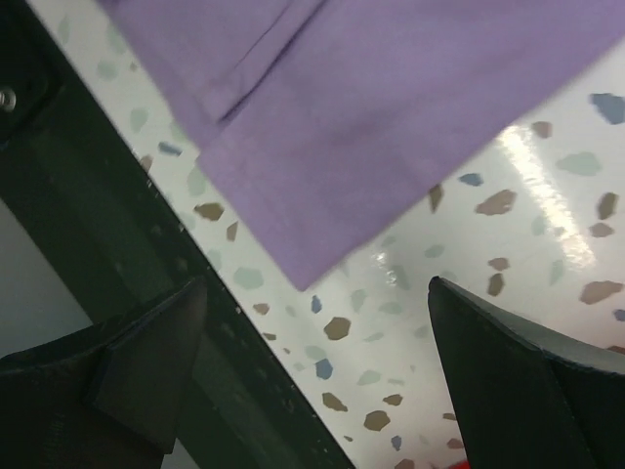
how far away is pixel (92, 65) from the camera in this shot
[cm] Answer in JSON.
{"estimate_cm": 24.0}
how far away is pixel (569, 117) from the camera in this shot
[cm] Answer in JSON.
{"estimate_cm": 18.6}
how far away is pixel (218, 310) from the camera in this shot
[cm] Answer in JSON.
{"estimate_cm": 26.1}
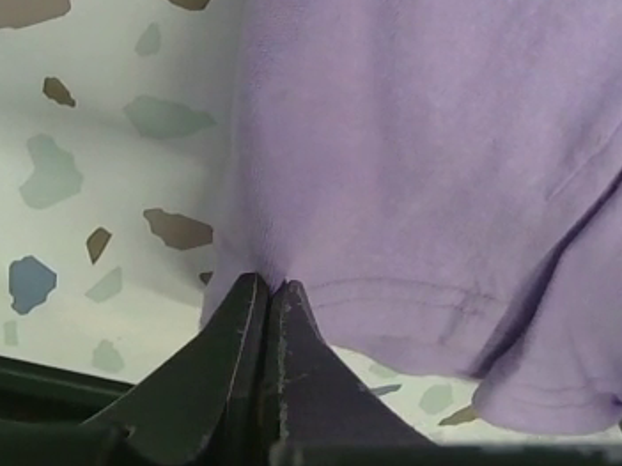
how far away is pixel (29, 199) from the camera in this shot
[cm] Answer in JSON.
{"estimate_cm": 17.1}
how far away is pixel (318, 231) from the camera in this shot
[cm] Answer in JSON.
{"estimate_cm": 18.4}
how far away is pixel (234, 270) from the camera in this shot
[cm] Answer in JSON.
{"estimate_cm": 18.0}
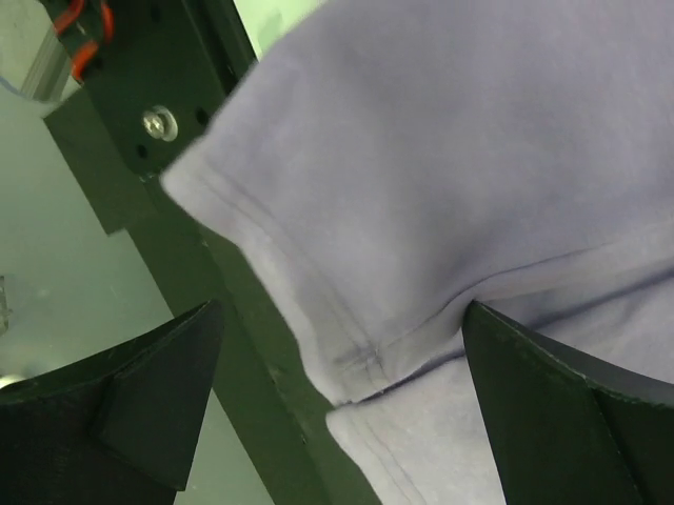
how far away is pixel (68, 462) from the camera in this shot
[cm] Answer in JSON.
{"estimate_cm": 6.7}
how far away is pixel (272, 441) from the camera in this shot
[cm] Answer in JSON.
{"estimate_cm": 24.1}
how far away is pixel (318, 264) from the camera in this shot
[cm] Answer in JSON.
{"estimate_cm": 16.2}
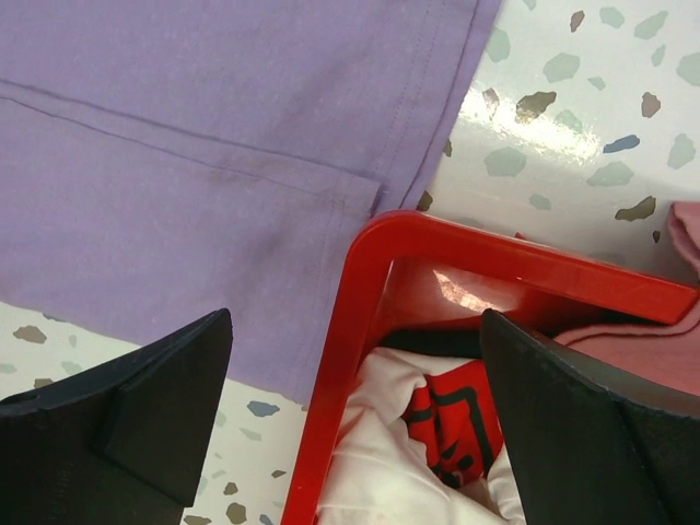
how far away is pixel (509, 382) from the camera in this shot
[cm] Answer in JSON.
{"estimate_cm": 12.2}
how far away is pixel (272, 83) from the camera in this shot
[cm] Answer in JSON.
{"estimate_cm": 20.6}
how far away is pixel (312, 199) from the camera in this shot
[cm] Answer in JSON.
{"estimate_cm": 22.1}
